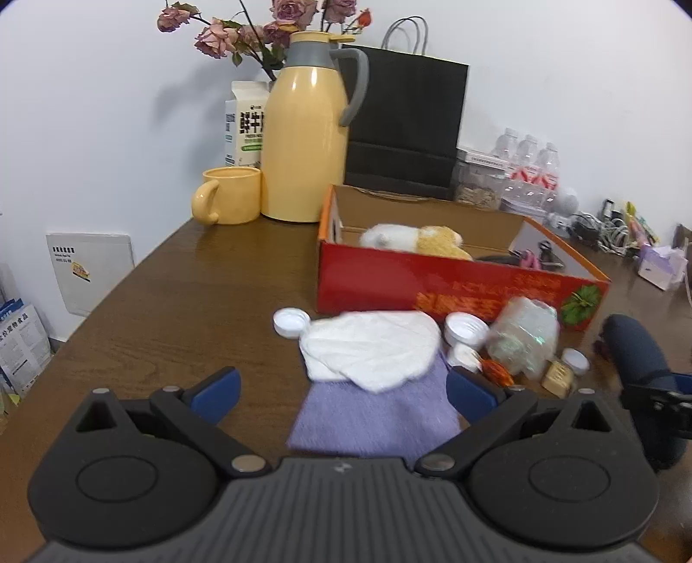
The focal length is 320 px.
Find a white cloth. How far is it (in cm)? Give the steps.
Pixel: (372, 347)
Edge pixels: (302, 354), (438, 350)
Span in the image = sqrt((438 - 302)^2 + (354 - 350)^2) = 136 px
Physical span: about 10.3 cm
Depth = focal length * physical span / span in the image = 320 * 10.3 / 136 = 24.2 cm
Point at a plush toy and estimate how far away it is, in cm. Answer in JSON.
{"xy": [411, 238], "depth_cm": 35.4}
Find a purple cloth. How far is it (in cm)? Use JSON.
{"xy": [376, 416], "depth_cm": 18.4}
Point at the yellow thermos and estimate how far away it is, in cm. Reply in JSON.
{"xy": [305, 130], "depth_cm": 42.8}
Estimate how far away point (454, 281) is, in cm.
27.0
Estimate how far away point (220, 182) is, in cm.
43.0
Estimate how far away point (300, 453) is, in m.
0.170
